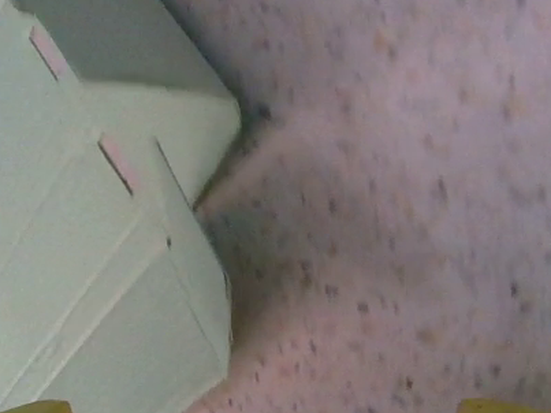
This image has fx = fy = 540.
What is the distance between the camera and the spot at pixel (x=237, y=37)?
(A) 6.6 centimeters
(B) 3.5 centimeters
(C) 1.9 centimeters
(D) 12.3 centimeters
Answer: D
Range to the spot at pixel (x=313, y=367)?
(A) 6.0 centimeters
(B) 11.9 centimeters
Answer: B
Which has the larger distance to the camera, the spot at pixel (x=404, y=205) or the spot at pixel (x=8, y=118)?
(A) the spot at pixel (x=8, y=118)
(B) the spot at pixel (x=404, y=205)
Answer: A
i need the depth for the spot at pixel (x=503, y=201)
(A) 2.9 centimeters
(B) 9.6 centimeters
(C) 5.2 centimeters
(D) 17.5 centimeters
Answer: B
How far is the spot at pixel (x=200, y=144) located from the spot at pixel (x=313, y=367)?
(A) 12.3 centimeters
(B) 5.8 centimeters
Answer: B
